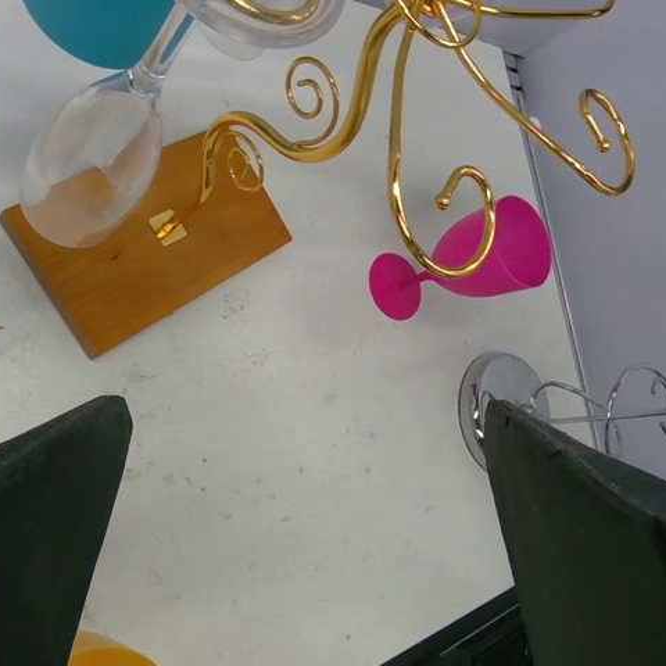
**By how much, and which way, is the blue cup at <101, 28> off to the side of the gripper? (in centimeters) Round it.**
Left 10 cm

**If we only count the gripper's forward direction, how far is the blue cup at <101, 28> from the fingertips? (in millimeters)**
Approximately 213 mm

